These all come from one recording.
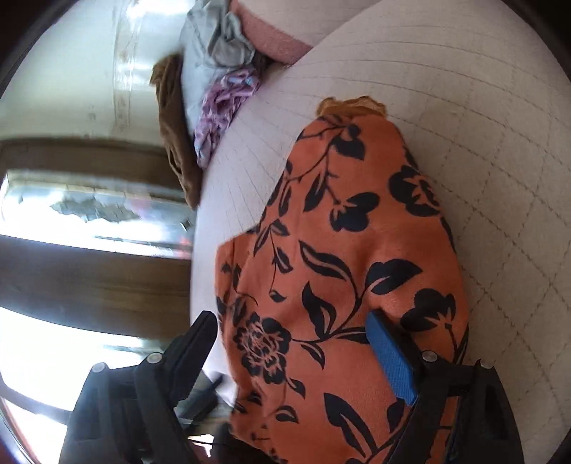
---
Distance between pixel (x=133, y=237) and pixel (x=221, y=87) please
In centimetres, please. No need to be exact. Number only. 73
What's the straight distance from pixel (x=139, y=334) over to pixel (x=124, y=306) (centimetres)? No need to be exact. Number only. 15
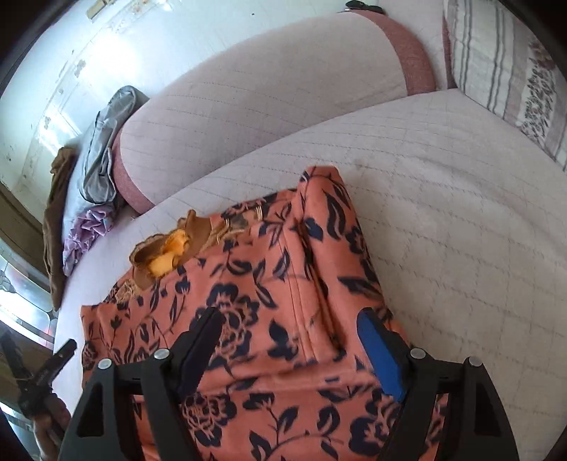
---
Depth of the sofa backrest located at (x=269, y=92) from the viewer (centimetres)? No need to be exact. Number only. 32
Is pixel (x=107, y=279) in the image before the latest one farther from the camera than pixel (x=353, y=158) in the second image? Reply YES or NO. YES.
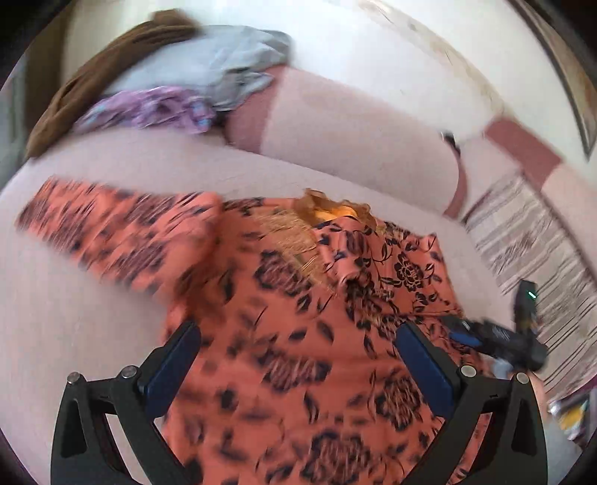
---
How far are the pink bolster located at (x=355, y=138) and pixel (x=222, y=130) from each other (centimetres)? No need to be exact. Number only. 32
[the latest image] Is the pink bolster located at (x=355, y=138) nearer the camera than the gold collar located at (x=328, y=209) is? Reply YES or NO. NO.
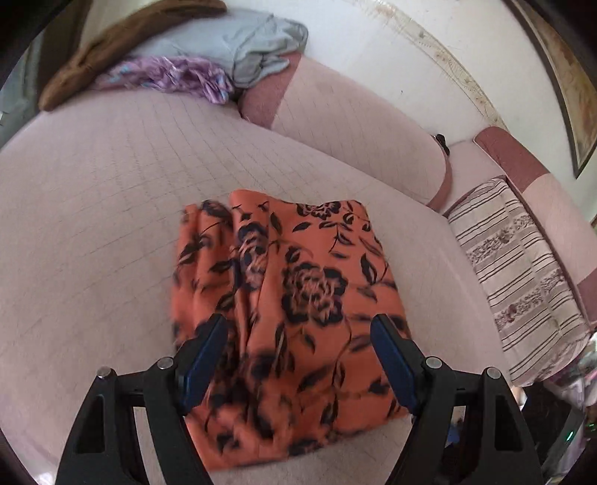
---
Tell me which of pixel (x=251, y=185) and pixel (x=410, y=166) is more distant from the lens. pixel (x=410, y=166)
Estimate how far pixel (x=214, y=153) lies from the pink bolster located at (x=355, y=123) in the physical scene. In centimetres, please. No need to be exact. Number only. 40
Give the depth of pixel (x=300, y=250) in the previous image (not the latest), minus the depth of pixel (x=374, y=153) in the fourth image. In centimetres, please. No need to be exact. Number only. -29
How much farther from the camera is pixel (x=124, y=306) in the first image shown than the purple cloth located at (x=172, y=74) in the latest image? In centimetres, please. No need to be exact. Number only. 39
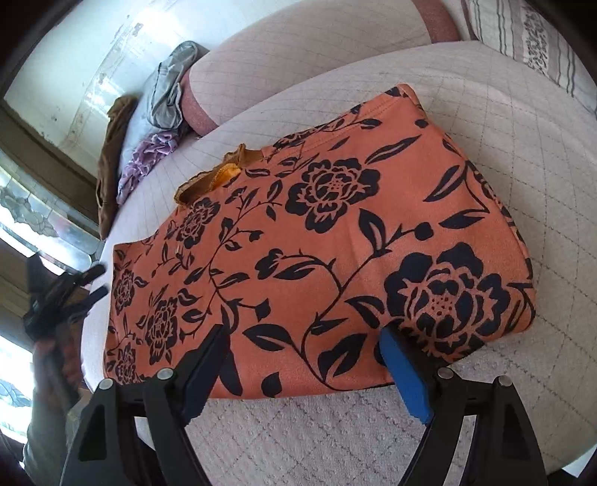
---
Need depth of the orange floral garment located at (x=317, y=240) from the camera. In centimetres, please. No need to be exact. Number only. 14
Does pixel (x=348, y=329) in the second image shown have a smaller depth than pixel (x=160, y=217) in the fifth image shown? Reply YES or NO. YES.
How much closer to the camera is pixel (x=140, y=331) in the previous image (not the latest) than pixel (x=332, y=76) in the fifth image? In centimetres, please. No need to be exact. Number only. 17
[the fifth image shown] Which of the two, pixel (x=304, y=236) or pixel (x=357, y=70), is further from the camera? pixel (x=357, y=70)
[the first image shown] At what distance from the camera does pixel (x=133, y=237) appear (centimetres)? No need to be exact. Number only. 78
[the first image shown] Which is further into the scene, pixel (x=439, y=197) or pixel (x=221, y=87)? pixel (x=221, y=87)
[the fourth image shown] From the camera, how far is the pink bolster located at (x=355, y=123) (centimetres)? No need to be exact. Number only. 54
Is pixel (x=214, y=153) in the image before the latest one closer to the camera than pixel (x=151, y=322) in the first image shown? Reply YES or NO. YES.
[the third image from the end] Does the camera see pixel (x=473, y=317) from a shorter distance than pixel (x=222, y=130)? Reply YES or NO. YES.
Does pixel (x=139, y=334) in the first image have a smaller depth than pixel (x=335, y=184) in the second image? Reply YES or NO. NO.
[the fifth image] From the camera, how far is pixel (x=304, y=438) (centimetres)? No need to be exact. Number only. 13
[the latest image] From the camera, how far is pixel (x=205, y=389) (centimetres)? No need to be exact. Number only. 8
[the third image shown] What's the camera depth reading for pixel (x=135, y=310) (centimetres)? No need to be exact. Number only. 18
